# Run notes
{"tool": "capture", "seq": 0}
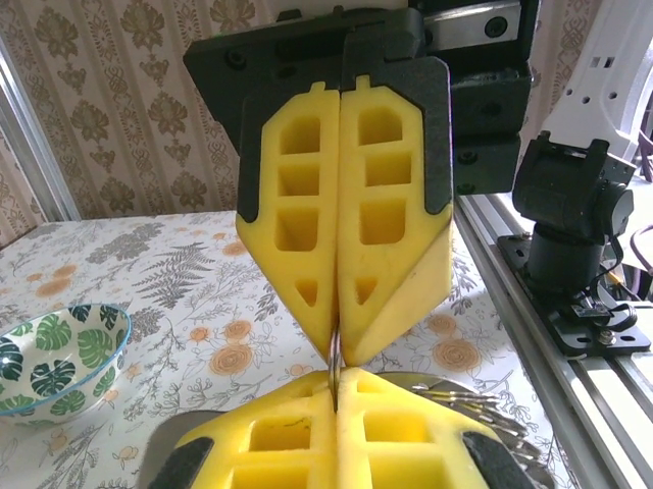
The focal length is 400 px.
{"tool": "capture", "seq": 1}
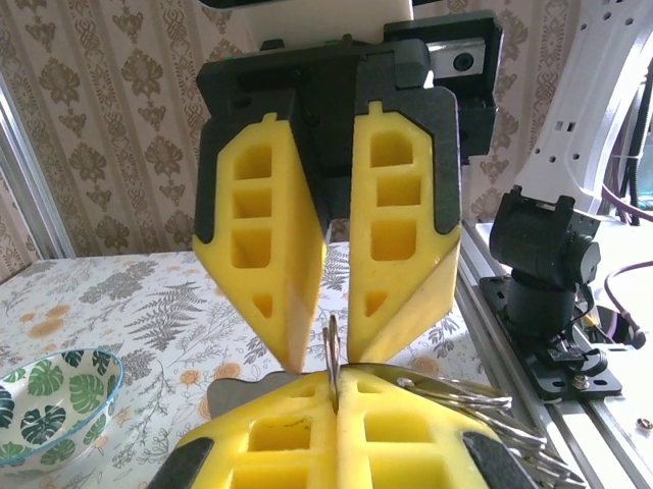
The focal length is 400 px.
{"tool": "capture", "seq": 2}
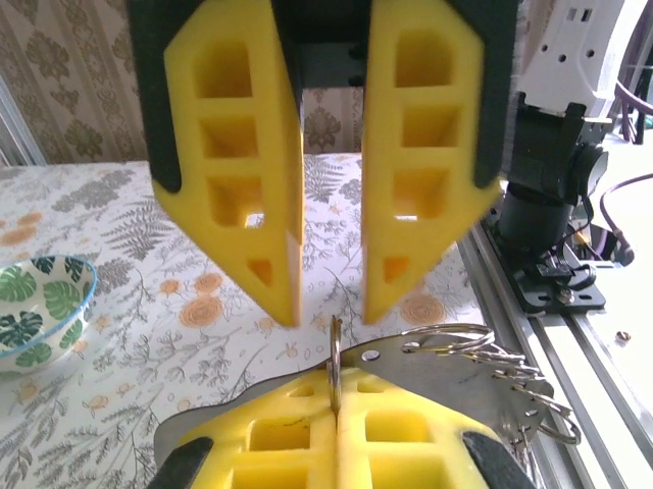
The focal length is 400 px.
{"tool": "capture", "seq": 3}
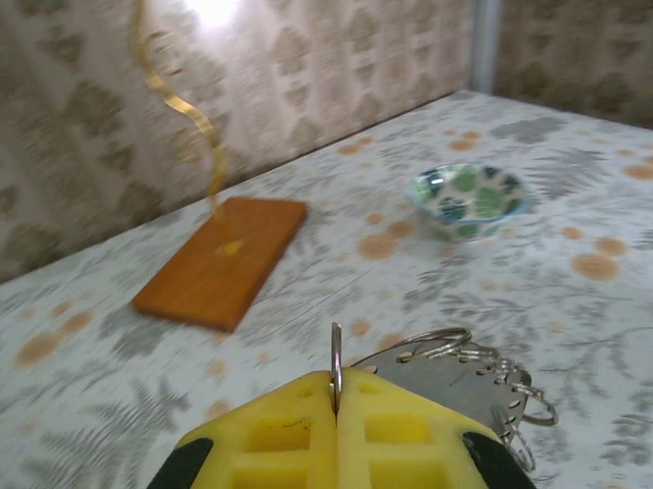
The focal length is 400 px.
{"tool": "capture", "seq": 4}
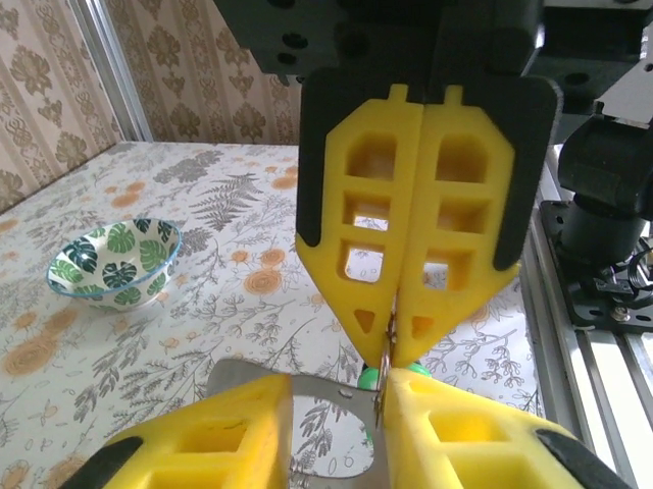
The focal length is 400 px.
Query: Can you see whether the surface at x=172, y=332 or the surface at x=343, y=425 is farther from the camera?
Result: Looks like the surface at x=172, y=332.
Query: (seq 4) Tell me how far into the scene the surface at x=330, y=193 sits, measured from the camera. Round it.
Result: I'd estimate 9 cm.
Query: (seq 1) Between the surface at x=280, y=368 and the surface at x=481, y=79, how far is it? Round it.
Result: Somewhere around 35 cm.
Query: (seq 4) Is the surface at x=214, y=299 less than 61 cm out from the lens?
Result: yes
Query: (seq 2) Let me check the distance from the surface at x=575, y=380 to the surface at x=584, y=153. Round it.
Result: About 18 cm apart.
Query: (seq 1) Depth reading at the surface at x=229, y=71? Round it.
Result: 12 cm from the camera.
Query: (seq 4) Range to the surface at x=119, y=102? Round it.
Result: The camera is 77 cm from the surface at x=119, y=102.
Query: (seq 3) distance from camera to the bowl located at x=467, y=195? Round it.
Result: Somewhere near 48 cm.
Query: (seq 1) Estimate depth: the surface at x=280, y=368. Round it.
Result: I'd estimate 41 cm.
